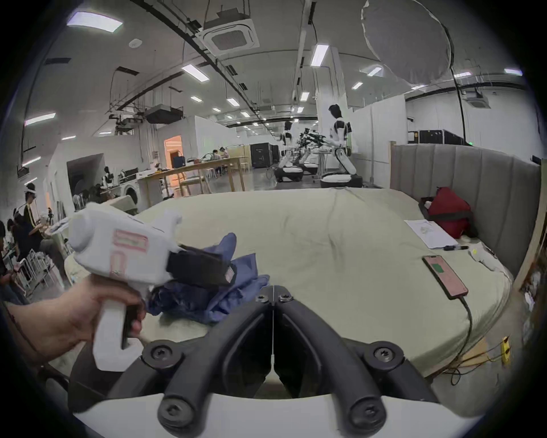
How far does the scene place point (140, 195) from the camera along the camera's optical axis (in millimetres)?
2093

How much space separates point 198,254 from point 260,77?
896.1 centimetres

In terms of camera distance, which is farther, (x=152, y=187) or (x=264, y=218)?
(x=152, y=187)

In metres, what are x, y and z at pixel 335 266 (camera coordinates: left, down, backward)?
(-0.147, 0.112, -0.354)

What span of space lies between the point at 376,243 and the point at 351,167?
2.363 m

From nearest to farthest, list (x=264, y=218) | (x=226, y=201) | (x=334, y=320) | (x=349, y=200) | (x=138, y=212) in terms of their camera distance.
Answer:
(x=334, y=320)
(x=264, y=218)
(x=349, y=200)
(x=226, y=201)
(x=138, y=212)

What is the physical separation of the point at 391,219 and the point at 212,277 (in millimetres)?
667

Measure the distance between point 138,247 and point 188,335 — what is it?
0.615ft

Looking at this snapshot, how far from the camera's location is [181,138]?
6012 millimetres

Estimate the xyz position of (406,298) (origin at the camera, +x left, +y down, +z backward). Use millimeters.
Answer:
(-266, 158, -224)

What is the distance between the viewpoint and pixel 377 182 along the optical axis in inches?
109.93

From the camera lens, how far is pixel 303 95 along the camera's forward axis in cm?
554.4

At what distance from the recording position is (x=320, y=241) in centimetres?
46.9

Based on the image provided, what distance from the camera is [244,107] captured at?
281.72 inches

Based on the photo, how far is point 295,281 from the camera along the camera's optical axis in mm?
328

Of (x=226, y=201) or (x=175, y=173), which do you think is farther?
(x=175, y=173)

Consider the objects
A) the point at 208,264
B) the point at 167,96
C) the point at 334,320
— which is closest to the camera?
the point at 208,264

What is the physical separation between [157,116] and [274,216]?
24.333ft

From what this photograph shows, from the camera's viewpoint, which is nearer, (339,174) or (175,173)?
(175,173)

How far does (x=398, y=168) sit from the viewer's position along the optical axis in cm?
87.1

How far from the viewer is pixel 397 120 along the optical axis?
1797 mm

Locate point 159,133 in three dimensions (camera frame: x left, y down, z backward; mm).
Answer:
(5567, -4215, -5879)

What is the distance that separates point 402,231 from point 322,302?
424 millimetres
